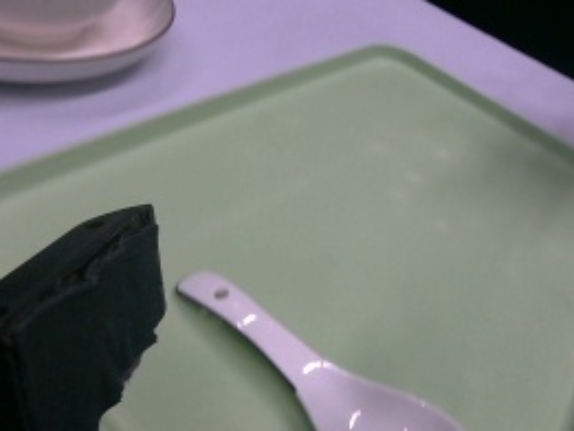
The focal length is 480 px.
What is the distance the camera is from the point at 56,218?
0.228m

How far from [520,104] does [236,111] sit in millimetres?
290

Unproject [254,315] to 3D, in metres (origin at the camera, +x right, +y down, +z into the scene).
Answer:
(-0.013, 0.041, 0.198)

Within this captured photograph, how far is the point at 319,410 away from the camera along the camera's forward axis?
0.569 feet

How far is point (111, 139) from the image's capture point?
0.849 feet

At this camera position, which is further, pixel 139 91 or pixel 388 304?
pixel 139 91

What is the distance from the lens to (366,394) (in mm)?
182

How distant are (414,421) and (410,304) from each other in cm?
6.6

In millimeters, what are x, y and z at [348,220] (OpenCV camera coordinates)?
(35, 3, 266)

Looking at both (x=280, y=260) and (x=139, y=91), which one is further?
(x=139, y=91)

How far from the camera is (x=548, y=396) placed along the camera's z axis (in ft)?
0.685

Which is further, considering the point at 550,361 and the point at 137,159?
the point at 137,159

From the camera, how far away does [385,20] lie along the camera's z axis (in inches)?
20.21

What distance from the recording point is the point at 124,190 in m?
0.248

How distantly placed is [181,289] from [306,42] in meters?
0.291

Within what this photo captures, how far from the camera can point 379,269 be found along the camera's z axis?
245 millimetres

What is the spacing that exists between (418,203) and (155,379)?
0.597ft
